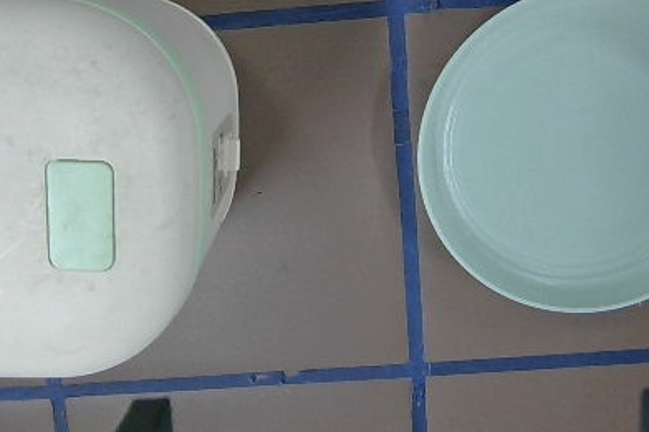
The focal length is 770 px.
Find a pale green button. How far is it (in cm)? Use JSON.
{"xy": [81, 244], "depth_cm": 30.3}
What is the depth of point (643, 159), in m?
0.473
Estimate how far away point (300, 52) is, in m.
0.474
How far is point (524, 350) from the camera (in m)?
0.510
